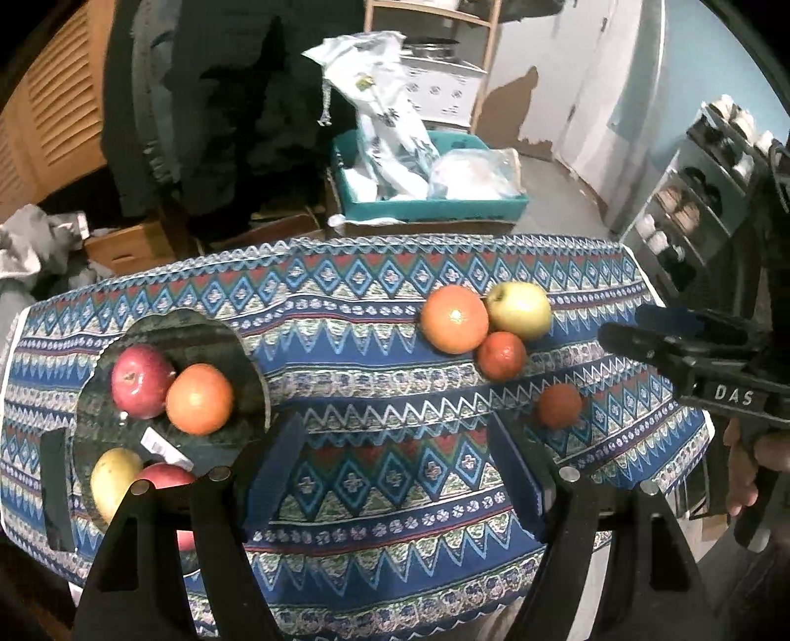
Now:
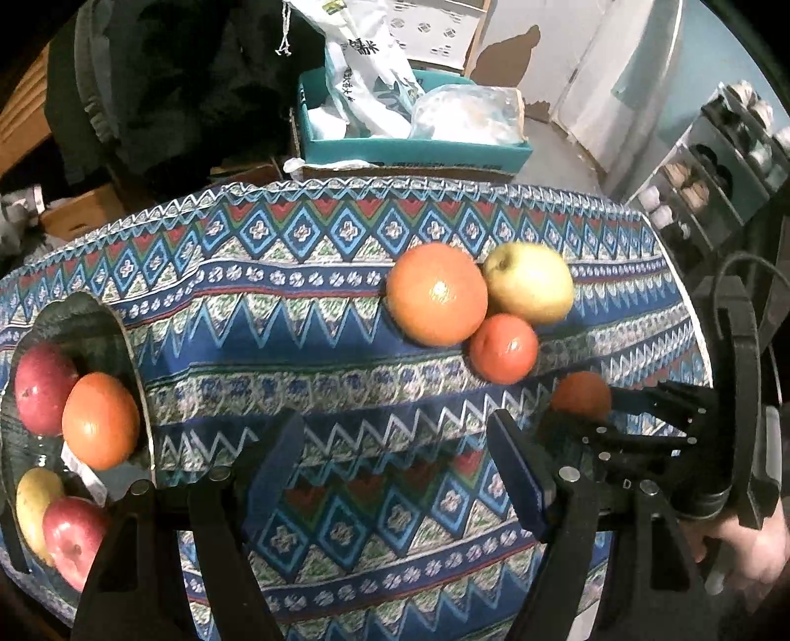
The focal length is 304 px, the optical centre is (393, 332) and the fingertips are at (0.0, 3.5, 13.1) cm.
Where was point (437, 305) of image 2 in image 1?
[454, 327]
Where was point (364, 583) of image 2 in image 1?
[408, 519]
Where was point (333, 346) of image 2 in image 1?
[385, 355]
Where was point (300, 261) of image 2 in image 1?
[359, 298]
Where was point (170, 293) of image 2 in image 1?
[259, 316]
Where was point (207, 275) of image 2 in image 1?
[295, 305]
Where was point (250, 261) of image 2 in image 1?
[325, 296]
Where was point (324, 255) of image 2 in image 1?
[375, 293]
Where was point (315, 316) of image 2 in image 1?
[372, 335]
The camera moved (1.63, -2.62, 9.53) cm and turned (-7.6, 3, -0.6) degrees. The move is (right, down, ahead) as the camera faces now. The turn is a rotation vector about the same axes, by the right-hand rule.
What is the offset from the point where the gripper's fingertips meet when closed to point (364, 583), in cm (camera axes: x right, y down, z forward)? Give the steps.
Match in image 1: (408, 519)
Lens distortion: too large to triangulate
Depth ≈ 13.1 cm
Right of the camera ≈ -1.7 cm
Down from the camera ≈ 14.6 cm
From the fingertips = (right, down, depth) - fingertips = (-1.7, 14.6, 13.1) - (0.0, 3.5, 13.1) = (-1.7, 11.1, 0.0) cm
Would closing now pinch that exact spot? no
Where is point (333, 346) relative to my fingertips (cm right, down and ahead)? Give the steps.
Match in image 1: (385, 355)
Lens distortion: small
With the camera's turn undone = (385, 355) rotated by (7.6, -3, 0.6) degrees = (369, 314)
Disparity in x = 369 - 333 = 36 px
Pixels from centre = 369 - 393 = -24 px
Depth = (focal length * move right - pixels from centre * move ahead) / disparity = (304 * 1.63 - (-24) * 9.53) / 36 = (495.52 - (-228.72)) / 36 = 724.24 / 36 = 20.1 cm
Right of the camera = (x - centre x) * depth / focal length = (333 - 393) * 20.1 / 304 = -4.0 cm
Down from the camera = (y - centre y) * depth / focal length = (346 - 332) * 20.1 / 304 = 0.9 cm
From the fingertips = (right, down, depth) - fingertips = (-4.0, 0.9, 20.1) - (0.0, 3.5, 13.1) = (-4.0, -2.6, 7.0) cm
Would closing now pinch that exact spot? no
